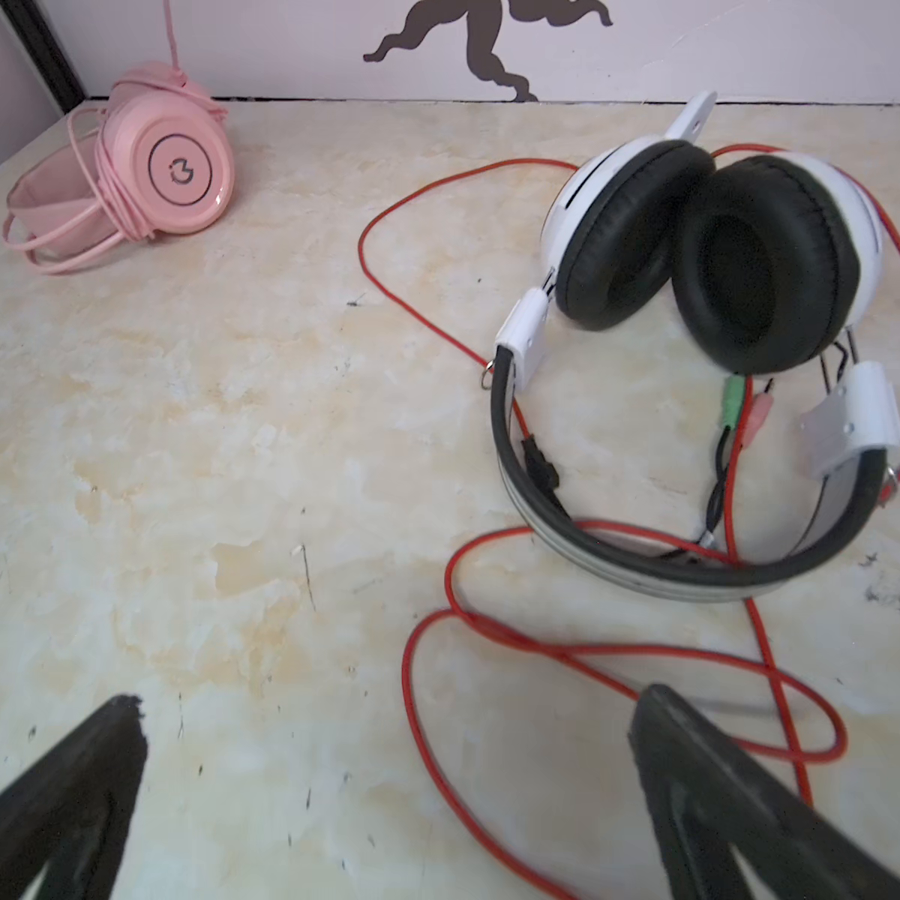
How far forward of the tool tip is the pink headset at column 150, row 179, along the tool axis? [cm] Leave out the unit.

39.1

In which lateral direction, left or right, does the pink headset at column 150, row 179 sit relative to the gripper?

left

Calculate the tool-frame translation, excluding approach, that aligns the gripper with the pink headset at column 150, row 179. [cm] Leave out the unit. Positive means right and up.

[-18.6, 7.1]

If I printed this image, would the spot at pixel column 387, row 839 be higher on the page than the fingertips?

no

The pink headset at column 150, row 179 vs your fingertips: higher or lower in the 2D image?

higher

